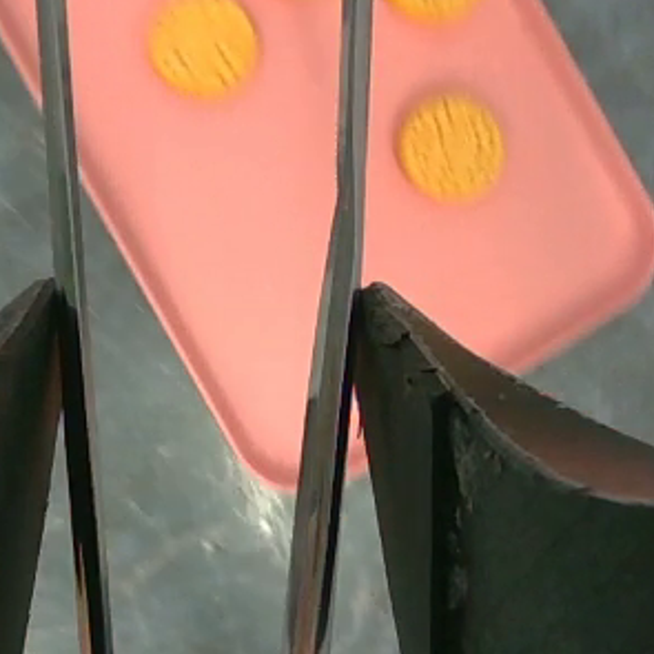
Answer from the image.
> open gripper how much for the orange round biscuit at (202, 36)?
1.9 inches
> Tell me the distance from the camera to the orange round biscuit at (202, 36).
15.0 inches
